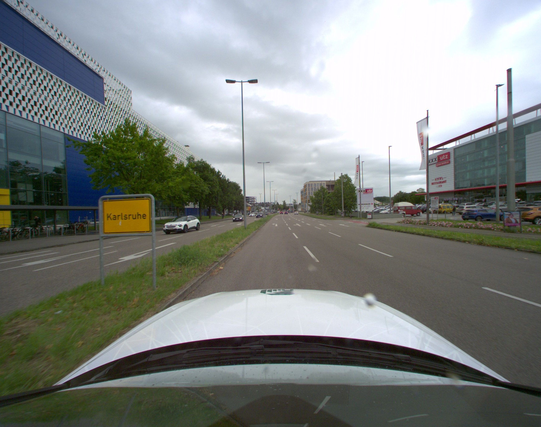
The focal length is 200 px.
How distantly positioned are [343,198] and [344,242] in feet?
121

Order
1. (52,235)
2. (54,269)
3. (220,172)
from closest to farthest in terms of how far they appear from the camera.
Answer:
(54,269) → (52,235) → (220,172)

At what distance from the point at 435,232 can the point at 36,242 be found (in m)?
27.2

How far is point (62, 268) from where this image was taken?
235 inches

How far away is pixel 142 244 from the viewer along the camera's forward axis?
1083 centimetres

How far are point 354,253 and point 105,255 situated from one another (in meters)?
9.65

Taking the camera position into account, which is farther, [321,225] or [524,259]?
[321,225]

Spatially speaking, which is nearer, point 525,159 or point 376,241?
point 376,241

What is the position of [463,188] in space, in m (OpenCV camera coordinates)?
(69.67, -8.57, 74.53)

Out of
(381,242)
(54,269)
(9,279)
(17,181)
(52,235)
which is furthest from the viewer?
(17,181)

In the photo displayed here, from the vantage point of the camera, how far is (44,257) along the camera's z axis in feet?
27.4

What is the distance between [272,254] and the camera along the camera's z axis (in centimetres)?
743

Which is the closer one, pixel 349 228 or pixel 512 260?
pixel 512 260

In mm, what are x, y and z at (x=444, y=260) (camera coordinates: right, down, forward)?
(5465, 1520, 6502)

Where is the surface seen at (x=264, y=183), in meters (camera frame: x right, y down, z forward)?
(-2.17, -6.21, 43.51)

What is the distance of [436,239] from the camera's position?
11.5 m

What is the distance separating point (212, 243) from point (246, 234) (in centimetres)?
416

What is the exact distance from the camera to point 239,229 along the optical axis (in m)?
15.4

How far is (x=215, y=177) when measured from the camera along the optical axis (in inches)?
2125

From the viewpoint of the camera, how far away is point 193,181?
131ft

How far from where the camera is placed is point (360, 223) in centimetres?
2684

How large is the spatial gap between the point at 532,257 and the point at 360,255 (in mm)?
5507

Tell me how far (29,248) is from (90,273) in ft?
37.0
